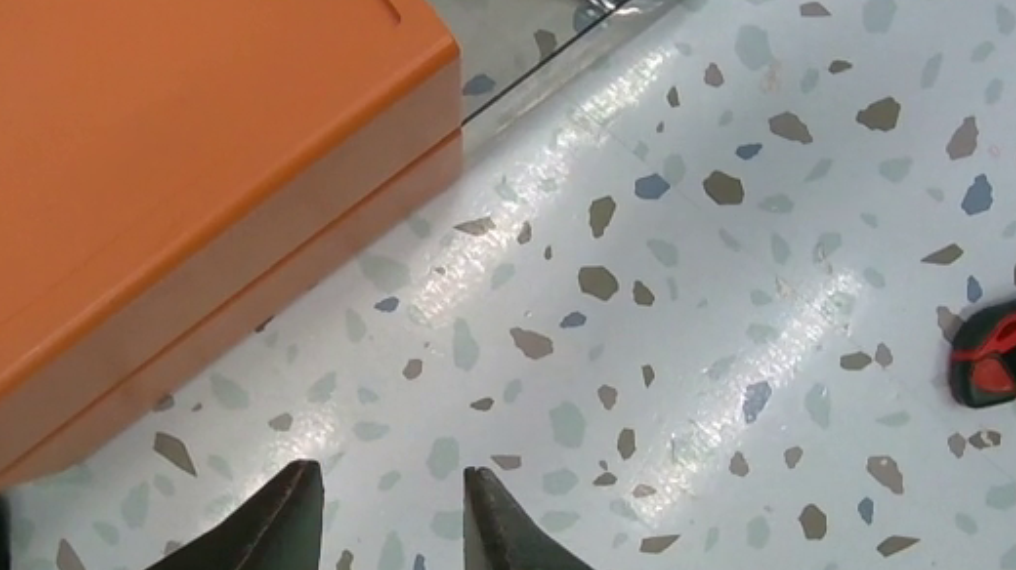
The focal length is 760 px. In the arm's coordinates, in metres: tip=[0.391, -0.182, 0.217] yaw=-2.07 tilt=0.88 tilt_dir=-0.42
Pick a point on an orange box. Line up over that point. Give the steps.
Orange box: at (110, 110)
Where the gripper would land: (447, 419)
Offset right in the image ≈ -0.085 m
Offset up in the image ≈ 0.093 m
Image right, in the arm's axes = (cos(yaw), sin(yaw)) = (cos(-2.07), sin(-2.07)) = (-0.479, -0.878)
Image up, in the arm's axes = (-sin(yaw), cos(yaw)) = (0.878, -0.479)
Move = offset right × image right + offset up × image up = -0.085 × (-0.479, -0.878) + 0.093 × (0.878, -0.479) = (0.122, 0.030) m
Target = tip + move = (0.391, -0.182) + (0.122, 0.030) = (0.513, -0.152) m
Length of the move = √(0.122² + 0.030²) = 0.126 m
Lined up to begin with (within 0.02 m)? 0.126 ≥ 0.02, so no
